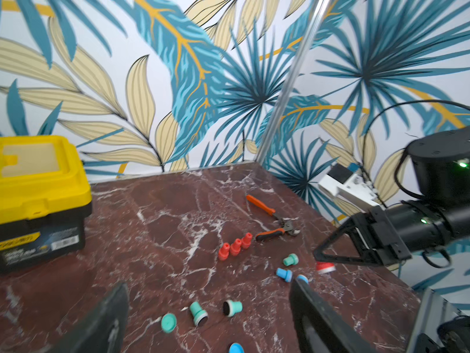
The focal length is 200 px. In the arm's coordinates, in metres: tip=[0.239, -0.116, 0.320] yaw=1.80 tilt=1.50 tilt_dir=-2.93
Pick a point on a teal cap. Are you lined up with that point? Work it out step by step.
Teal cap: at (168, 320)
Spot straight below the gripper: below the picture
Gap right in the picture ≈ 0.012 m
Gap up in the picture ≈ 0.125 m
Picture right, in the arm's axes = (cos(yaw), sin(yaw)) = (cos(1.80), sin(1.80)) = (-0.227, 0.974)
Picture up, in the arm's axes = (-sin(yaw), cos(yaw)) = (-0.974, -0.227)
Move = gap right × picture right + gap up × picture up = 0.012 × (-0.227, 0.974) + 0.125 × (-0.974, -0.227) = (-0.124, -0.017) m
New position = tip + move = (0.239, -0.116) + (-0.124, -0.017) = (0.115, -0.133) m
Distance to move = √((-0.124)² + (-0.017)²) = 0.125 m
Lined up (within 0.02 m)? 0.125 ≥ 0.02, so no
